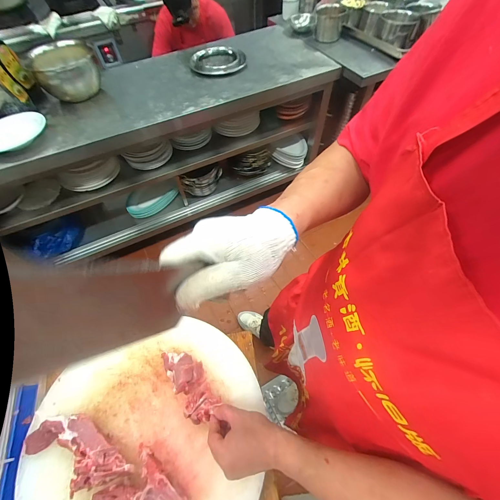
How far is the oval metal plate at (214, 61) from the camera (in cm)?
123.7
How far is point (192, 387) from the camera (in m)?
0.453
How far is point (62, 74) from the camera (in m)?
1.114
